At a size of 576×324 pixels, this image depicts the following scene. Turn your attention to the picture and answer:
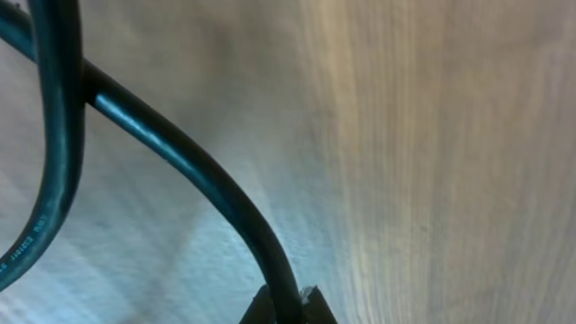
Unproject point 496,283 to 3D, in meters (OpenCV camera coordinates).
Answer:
(0.134, 0.078, 0.241)

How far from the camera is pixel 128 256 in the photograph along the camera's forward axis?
13.9 centimetres

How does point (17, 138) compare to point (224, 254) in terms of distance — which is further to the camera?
point (224, 254)

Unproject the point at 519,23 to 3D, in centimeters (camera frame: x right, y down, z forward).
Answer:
(8.4, -5.0, 13.7)

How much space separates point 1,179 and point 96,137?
2.9 cm

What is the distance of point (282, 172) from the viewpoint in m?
0.140

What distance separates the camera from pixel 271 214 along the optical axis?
0.150 metres

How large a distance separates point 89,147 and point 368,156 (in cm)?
9.7

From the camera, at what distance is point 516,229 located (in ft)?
0.702

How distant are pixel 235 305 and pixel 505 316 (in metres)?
0.215

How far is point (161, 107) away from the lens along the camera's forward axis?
114 millimetres

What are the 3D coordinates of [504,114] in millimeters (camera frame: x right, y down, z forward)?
(91, -20, 160)

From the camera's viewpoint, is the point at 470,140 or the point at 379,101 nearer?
the point at 379,101

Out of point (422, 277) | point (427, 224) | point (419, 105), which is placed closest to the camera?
point (419, 105)

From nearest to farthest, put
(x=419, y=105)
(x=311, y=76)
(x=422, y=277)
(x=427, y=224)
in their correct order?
(x=311, y=76) < (x=419, y=105) < (x=427, y=224) < (x=422, y=277)

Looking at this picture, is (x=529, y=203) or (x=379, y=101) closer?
(x=379, y=101)

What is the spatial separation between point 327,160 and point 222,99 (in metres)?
0.047

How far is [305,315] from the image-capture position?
75 mm

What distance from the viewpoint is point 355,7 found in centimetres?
11.6

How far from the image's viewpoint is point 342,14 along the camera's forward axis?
0.379 ft

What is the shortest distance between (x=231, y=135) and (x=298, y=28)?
1.55 inches

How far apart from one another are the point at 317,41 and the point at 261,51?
18 mm

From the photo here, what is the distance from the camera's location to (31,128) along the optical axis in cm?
10.6
